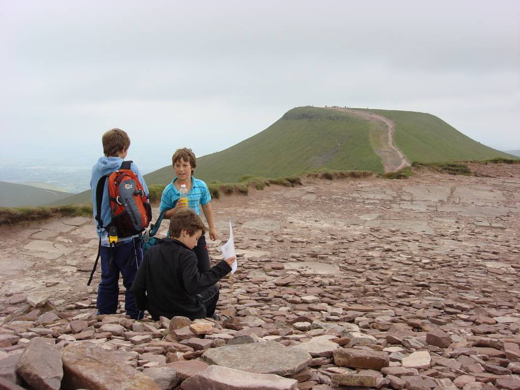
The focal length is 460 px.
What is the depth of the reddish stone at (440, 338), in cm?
469.1
